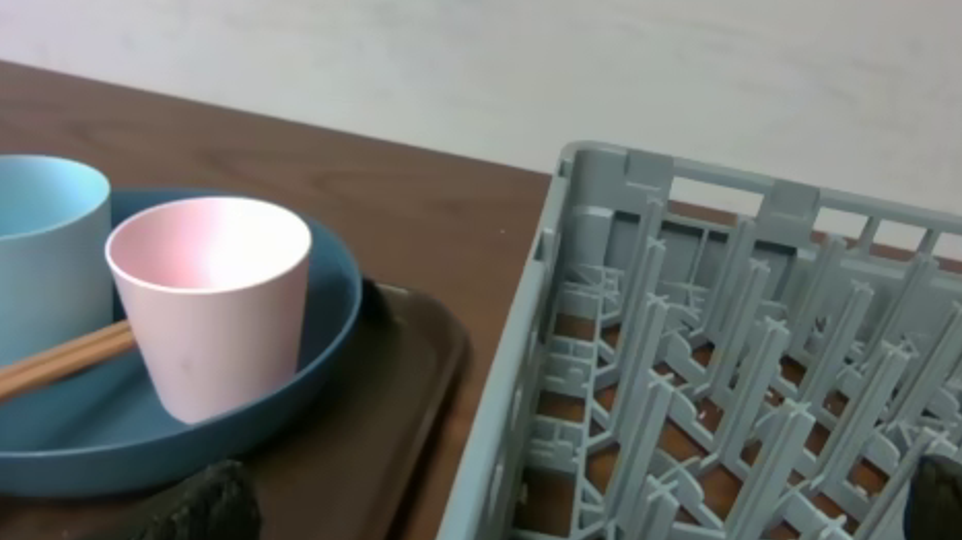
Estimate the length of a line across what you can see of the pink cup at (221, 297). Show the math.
Actual size ~ 6.9 cm
Opposite edges: (134, 329), (308, 266)
Size in the image = sqrt((308 - 134)**2 + (329 - 266)**2) = 185 px
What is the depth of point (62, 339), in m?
0.285
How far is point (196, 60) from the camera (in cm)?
61.8
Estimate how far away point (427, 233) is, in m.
0.492
